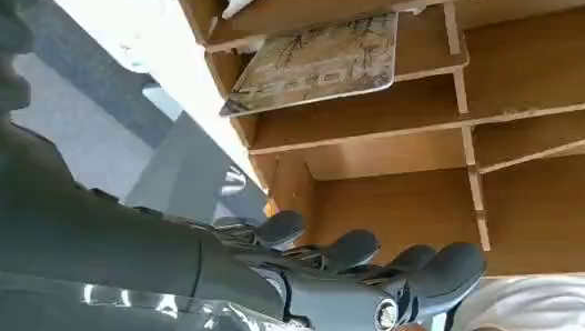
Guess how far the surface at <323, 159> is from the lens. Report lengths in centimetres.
Roughly 27.3 centimetres from the viewpoint.

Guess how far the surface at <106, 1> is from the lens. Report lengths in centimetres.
Roughly 25.2 centimetres from the viewpoint.

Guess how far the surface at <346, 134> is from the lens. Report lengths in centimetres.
Roughly 20.5 centimetres from the viewpoint.

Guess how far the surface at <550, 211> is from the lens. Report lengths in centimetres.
Roughly 22.5 centimetres from the viewpoint.

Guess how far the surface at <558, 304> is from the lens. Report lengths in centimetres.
Roughly 63.8 centimetres from the viewpoint.

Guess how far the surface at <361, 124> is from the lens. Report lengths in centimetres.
Roughly 20.5 centimetres from the viewpoint.

